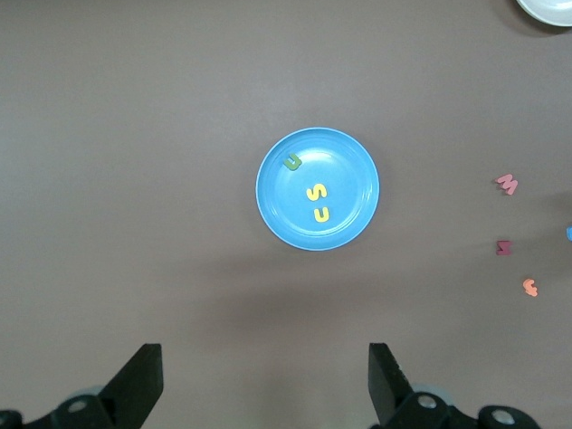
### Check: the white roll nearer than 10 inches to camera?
No white roll in this image.

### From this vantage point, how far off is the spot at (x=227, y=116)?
22.5 inches.

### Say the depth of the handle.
Not in this picture.

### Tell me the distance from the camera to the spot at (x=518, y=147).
22.6 inches.

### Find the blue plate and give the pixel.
(x=358, y=169)

